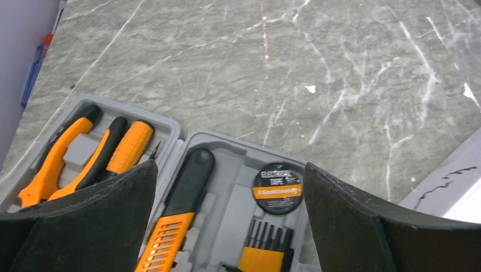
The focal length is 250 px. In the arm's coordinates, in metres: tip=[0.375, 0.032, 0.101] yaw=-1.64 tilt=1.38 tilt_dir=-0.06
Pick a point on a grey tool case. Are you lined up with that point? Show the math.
Grey tool case: at (216, 234)
Going straight down, the gripper lands at: (234, 196)
Offset right in the image: about -0.015 m
Offset up in the image: about -0.031 m
Image right, in the arm's axes = (cos(yaw), sin(yaw)) = (cos(-1.64), sin(-1.64)) = (-0.069, -0.998)
Image up, in the arm's axes = (-sin(yaw), cos(yaw)) = (0.998, -0.069)
Move = offset right * image right + offset up * image up = -0.015 * (-0.069, -0.998) + (-0.031) * (0.998, -0.069) = (-0.030, 0.017) m
New position = tip + move = (0.375, 0.032) + (-0.030, 0.017) = (0.345, 0.049) m
Distance to move = sqrt((-0.030)^2 + 0.017^2) = 0.034 m
Lined up (within 0.02 m)? 0.034 >= 0.02, so no
